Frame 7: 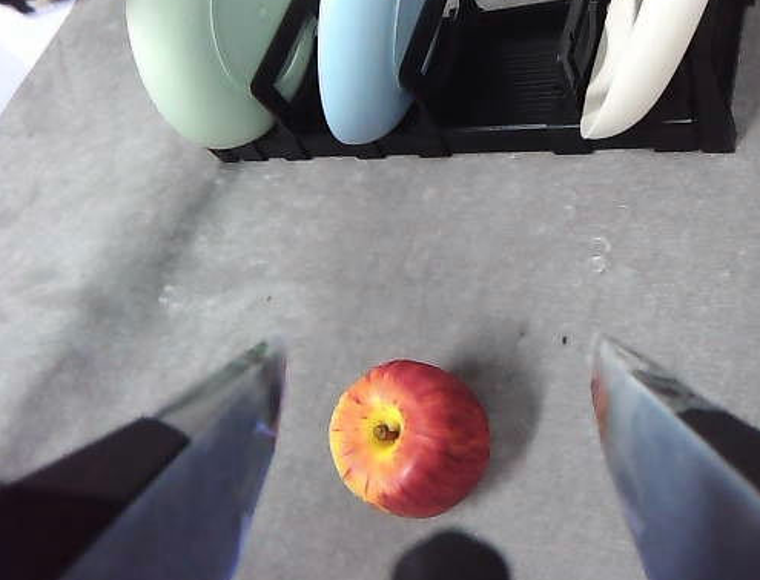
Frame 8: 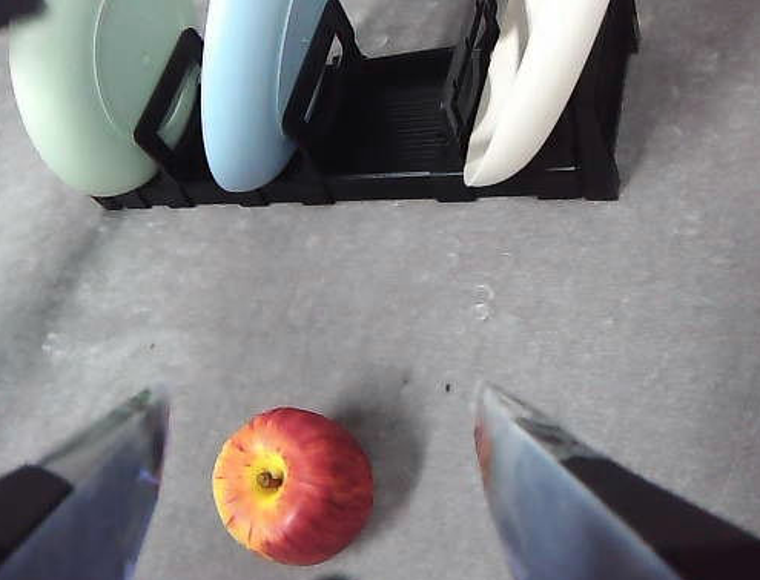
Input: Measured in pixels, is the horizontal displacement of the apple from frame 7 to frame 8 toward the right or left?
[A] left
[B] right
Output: [A] left
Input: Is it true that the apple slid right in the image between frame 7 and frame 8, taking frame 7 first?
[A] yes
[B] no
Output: [B] no
